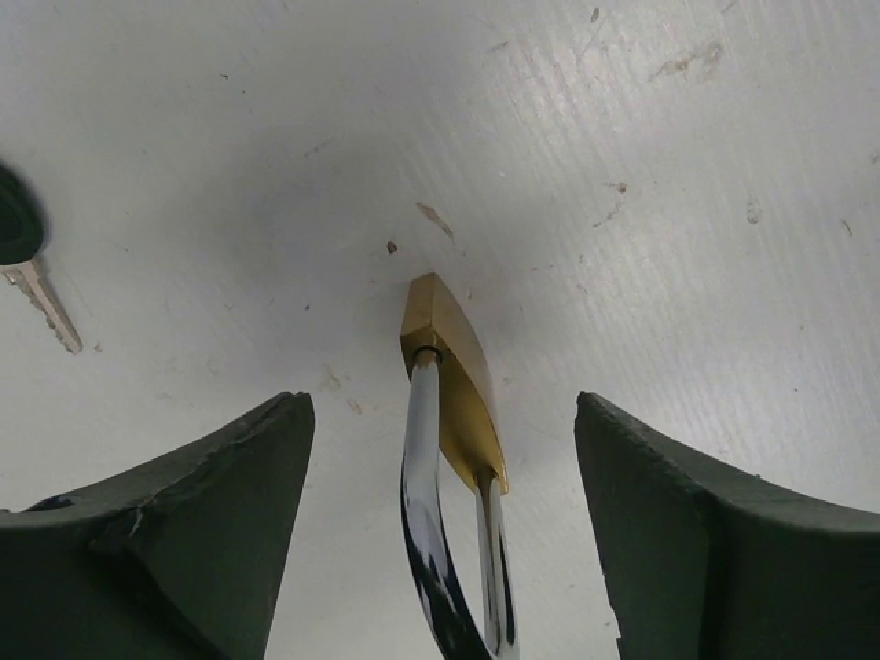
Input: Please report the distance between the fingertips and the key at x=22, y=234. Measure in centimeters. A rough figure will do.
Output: 14 centimeters
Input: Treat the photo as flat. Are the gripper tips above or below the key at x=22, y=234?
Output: below
